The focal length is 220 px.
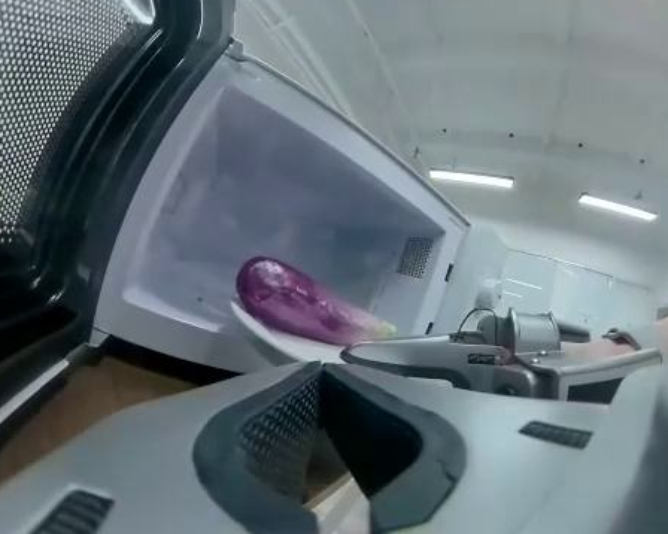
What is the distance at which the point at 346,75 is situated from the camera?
7.316 feet

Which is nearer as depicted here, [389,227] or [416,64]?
[389,227]

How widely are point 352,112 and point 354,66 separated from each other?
25.04 inches

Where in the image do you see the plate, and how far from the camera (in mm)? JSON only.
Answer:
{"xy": [275, 337], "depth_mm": 150}

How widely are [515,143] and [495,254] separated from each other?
3800 millimetres

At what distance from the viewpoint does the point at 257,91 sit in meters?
0.14

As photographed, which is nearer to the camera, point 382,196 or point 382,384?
point 382,384

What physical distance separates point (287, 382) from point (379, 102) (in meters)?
3.62

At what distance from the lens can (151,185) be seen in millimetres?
115

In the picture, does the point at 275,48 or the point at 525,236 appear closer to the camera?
the point at 275,48

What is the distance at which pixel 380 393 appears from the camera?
0.254 ft

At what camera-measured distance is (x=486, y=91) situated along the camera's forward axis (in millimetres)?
2083

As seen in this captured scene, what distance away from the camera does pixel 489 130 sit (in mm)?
2651

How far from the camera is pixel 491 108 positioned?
2285 millimetres

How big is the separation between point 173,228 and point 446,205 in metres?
0.38

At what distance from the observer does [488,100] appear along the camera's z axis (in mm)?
2196

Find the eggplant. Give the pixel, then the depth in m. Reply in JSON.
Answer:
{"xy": [288, 296], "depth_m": 0.155}

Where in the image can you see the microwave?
(297, 164)

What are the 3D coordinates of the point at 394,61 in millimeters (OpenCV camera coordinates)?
(819, -2661, 2218)

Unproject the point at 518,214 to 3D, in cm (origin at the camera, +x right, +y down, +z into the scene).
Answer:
(316.7, -84.8, 318.9)
